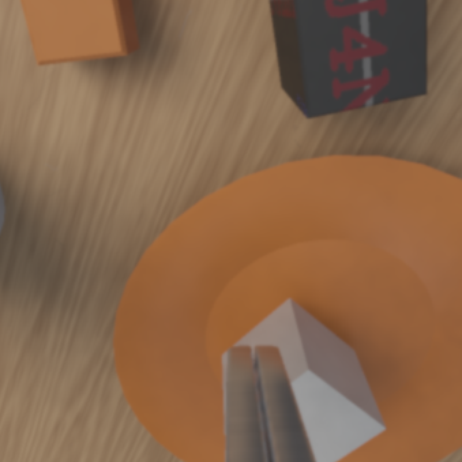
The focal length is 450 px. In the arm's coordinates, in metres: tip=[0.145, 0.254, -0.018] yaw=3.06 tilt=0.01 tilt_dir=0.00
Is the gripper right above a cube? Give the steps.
Cube: at (319, 382)
Where the gripper would land: (238, 231)
Offset right in the picture ≈ 0.029 m
Offset up in the picture ≈ -0.045 m
Picture right, in the arm's axes = (cos(yaw), sin(yaw)) = (cos(3.06), sin(3.06)) = (-0.997, 0.082)
Picture up, in the arm's axes = (-sin(yaw), cos(yaw)) = (-0.082, -0.997)
Move = offset right × picture right + offset up × picture up = 0.029 × (-0.997, 0.082) + (-0.045) × (-0.082, -0.997) = (-0.025, 0.047) m
New position = tip + move = (0.145, 0.254) + (-0.025, 0.047) = (0.120, 0.301) m
Distance to move = √((-0.025)² + 0.047²) = 0.053 m
Lined up (within 0.02 m)? 0.053 ≥ 0.02, so no
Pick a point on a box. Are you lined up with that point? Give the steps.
Box: at (349, 41)
Where the gripper would land: (238, 231)
Offset right in the picture ≈ 0.025 m
Offset up in the picture ≈ 0.074 m
Picture right, in the arm's axes = (cos(yaw), sin(yaw)) = (cos(3.06), sin(3.06)) = (-0.997, 0.082)
Picture up, in the arm's axes = (-sin(yaw), cos(yaw)) = (-0.082, -0.997)
Move = offset right × picture right + offset up × picture up = 0.025 × (-0.997, 0.082) + 0.074 × (-0.082, -0.997) = (-0.031, -0.072) m
New position = tip + move = (0.145, 0.254) + (-0.031, -0.072) = (0.114, 0.182) m
Distance to move = √((-0.031)² + (-0.072)²) = 0.078 m
Lined up (within 0.02 m)? 0.078 ≥ 0.02, so no
